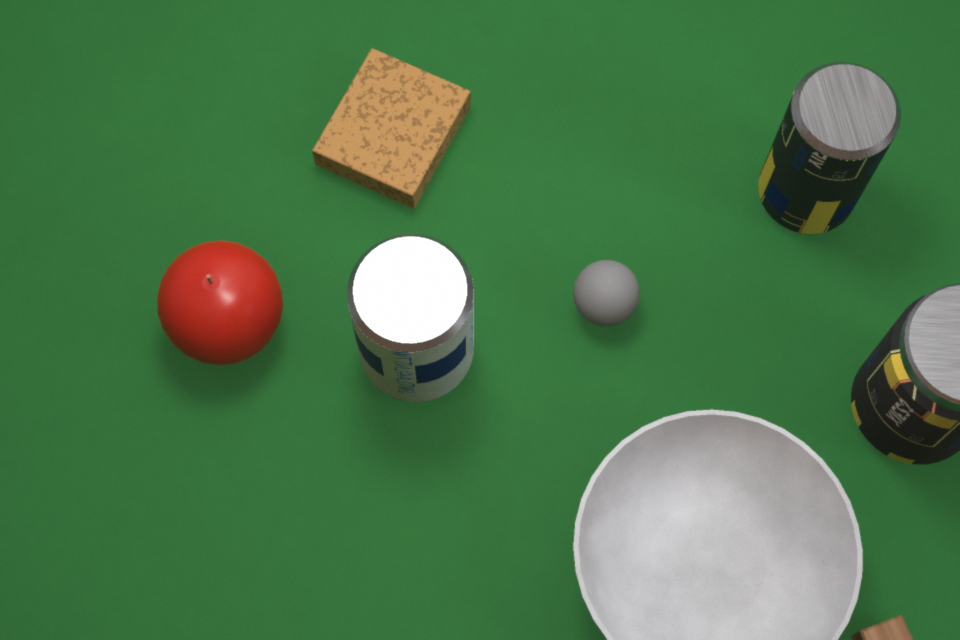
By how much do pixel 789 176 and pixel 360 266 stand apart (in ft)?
0.916

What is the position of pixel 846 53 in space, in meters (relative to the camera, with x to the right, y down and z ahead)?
(0.256, -0.186, 1.061)

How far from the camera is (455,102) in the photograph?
40.22 inches

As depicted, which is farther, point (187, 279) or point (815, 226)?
point (815, 226)

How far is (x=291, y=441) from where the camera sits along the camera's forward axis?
965 millimetres

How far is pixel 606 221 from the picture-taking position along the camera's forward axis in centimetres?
101.7

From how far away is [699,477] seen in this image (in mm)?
949

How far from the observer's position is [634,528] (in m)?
0.940

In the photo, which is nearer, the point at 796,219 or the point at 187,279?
the point at 187,279

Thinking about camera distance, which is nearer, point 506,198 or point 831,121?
point 831,121

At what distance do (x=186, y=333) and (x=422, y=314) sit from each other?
0.155 m

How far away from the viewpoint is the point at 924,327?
86.1 centimetres

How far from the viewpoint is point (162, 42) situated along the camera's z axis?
1062 millimetres

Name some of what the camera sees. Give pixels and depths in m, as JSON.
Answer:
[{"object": "can", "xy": [828, 146], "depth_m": 0.902}]

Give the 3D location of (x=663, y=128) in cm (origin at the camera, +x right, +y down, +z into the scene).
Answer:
(12.6, -13.1, 104.1)

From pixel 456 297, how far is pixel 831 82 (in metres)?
0.263

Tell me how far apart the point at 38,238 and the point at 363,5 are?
27.7cm

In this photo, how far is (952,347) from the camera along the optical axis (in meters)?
0.857
